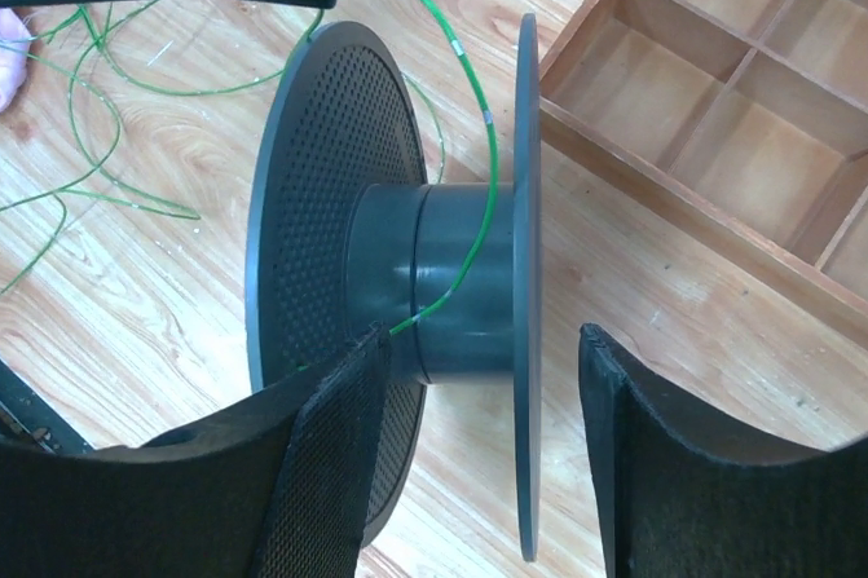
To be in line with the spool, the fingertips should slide 43mm left.
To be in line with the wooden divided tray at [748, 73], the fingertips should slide 137mm right.
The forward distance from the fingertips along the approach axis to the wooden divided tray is 195mm.
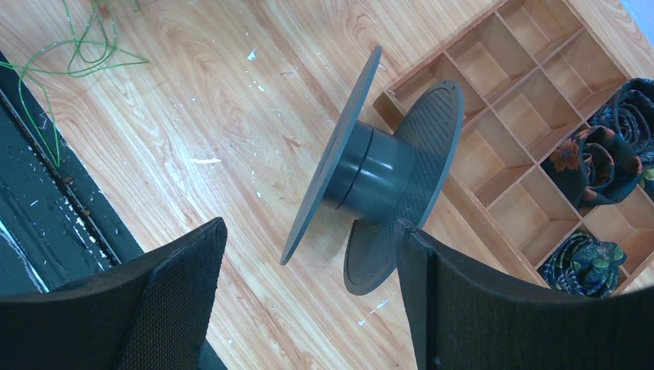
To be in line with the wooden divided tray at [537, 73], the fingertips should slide 261mm right.
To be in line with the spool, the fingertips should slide 49mm right.
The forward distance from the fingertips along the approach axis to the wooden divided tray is 276mm.
